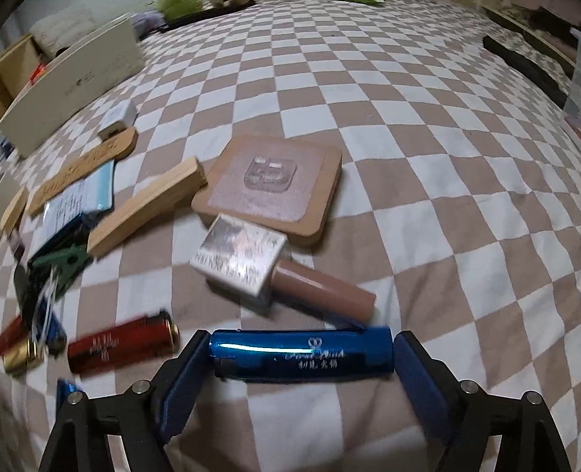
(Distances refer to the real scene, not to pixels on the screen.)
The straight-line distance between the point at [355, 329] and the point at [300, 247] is 4.9 centimeters.
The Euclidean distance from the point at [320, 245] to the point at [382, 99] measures 16.2 centimeters.
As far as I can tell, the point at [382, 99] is 20.0 centimeters from the camera.
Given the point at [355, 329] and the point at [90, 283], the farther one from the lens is the point at [90, 283].
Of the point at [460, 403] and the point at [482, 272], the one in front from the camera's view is the point at [460, 403].
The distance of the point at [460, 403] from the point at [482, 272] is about 8.7 centimeters.
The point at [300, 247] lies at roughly 13.0 centimeters from the camera.
